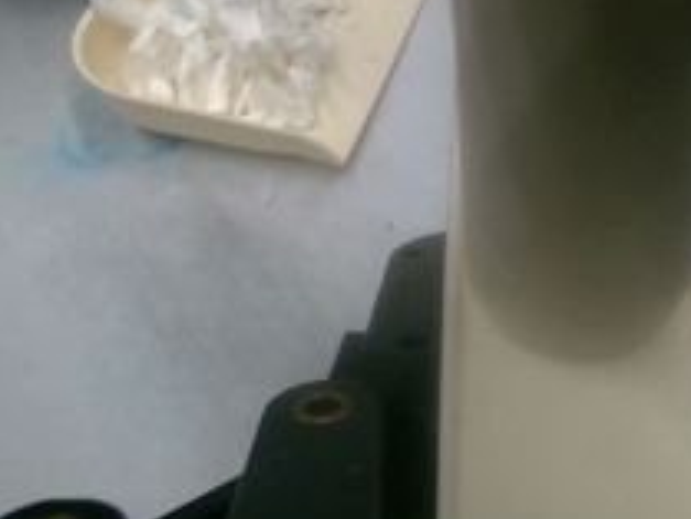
Between pixel [328, 441] and the dustpan near [233, 28], what's closest to the camera? Tell me briefly.
=> Of pixel [328, 441] and the dustpan near [233, 28], the camera is closer to pixel [328, 441].
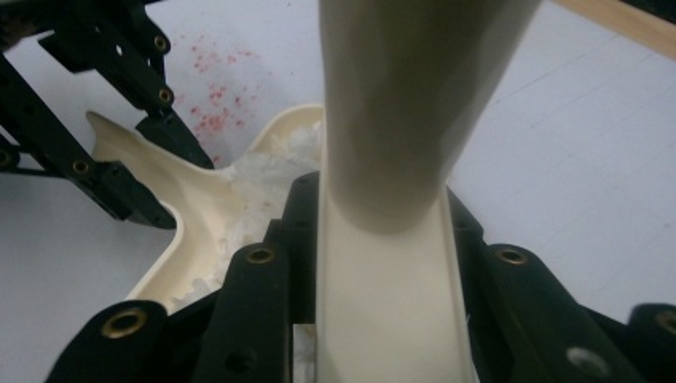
Between pixel [305, 249] and pixel [560, 144], what's closest to the camera? Tell me briefly.
=> Of pixel [305, 249] and pixel [560, 144], the camera is closer to pixel [305, 249].
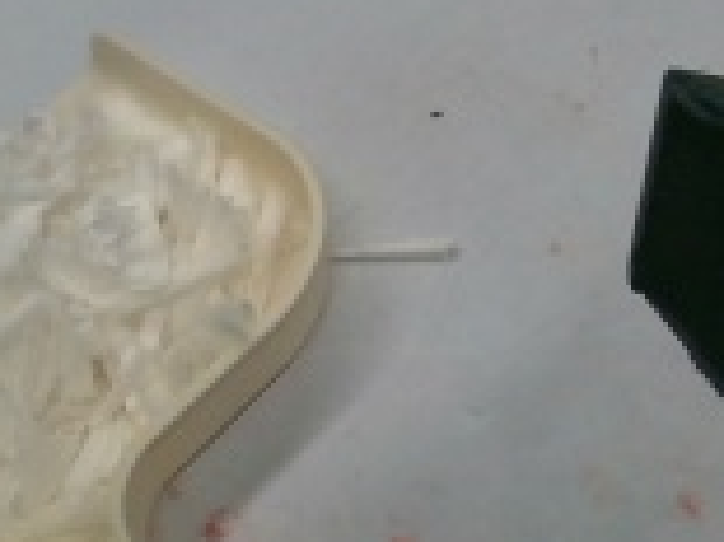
Between pixel [53, 2] and pixel [632, 203], what's closest to the camera? Tell me briefly.
=> Of pixel [53, 2] and pixel [632, 203], the camera is closer to pixel [632, 203].
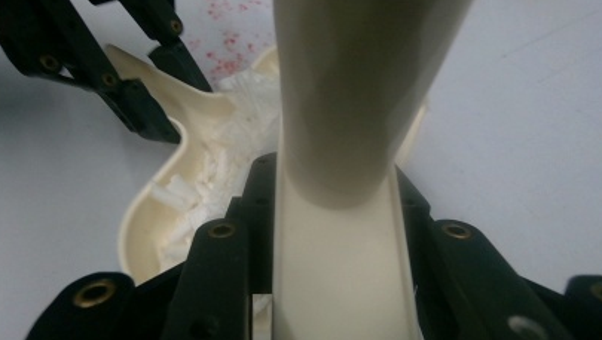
Between pixel [177, 116] and pixel [558, 18], what's closest to the camera? Tell me briefly.
=> Of pixel [177, 116] and pixel [558, 18], the camera is closer to pixel [177, 116].
